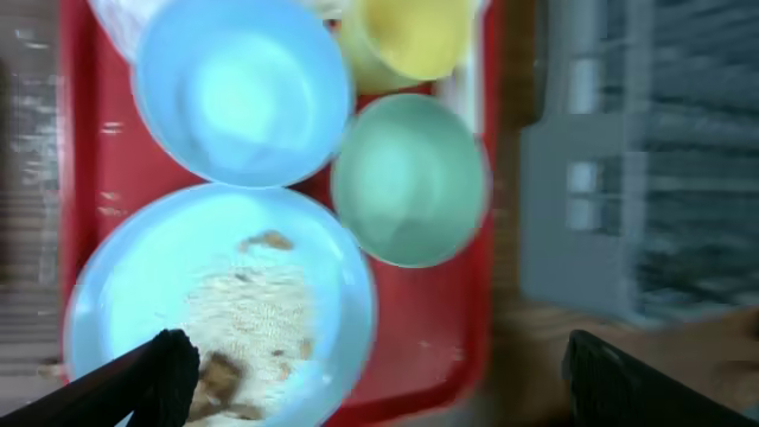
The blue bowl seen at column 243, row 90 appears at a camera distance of 26 cm.
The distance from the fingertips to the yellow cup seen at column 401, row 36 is 26 cm.
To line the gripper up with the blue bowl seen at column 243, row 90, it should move 9 cm to the left and 3 cm up.
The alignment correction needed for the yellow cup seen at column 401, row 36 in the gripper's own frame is 2 cm to the right and 7 cm up.
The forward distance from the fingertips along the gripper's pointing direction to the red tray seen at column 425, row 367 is 17 cm.
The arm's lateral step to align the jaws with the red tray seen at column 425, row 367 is 4 cm to the right.
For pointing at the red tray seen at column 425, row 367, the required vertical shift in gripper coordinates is down.
